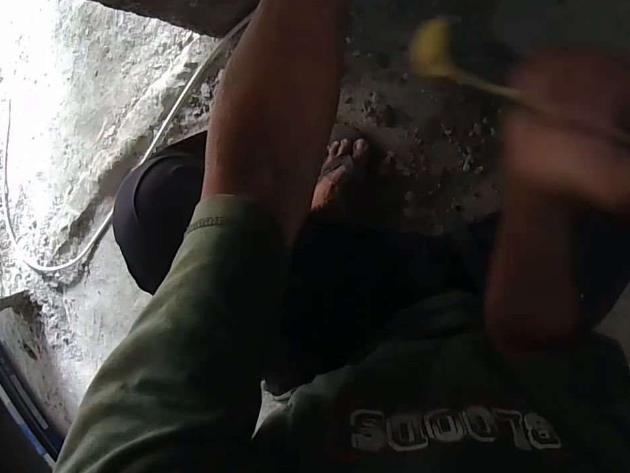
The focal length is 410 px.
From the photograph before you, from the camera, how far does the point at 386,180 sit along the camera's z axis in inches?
29.10

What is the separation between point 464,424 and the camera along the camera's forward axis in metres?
0.233

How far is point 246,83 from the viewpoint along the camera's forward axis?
0.819 ft

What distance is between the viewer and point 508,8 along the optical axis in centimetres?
59.5

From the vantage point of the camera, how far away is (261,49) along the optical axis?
24.6cm

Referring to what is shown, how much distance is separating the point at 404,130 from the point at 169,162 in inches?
19.26

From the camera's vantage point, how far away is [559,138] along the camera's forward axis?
0.576 feet

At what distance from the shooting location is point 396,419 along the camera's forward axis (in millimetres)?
245

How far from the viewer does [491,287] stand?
32.5 cm

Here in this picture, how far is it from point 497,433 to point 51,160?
3.974 ft

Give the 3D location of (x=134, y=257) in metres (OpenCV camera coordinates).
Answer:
(-0.161, 0.021, 0.343)

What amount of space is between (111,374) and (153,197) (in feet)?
0.572

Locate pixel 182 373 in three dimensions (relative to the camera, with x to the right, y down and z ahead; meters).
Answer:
(-0.065, 0.067, 0.185)

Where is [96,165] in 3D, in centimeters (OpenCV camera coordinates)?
(-53.9, -16.0, 89.7)

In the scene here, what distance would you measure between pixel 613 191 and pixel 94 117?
1.076m

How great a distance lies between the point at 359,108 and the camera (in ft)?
2.380
